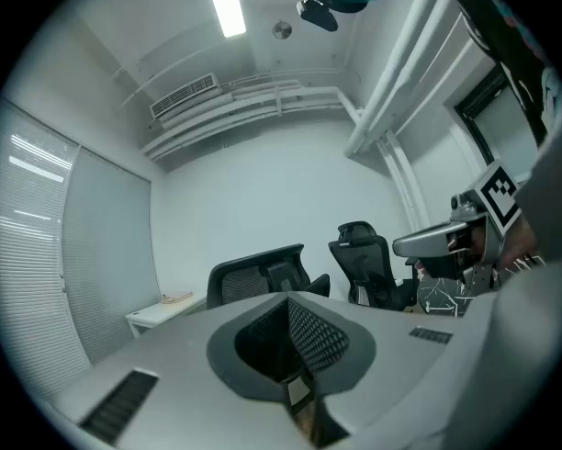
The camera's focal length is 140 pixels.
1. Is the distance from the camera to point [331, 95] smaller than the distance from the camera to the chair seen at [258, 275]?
No
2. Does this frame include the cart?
No
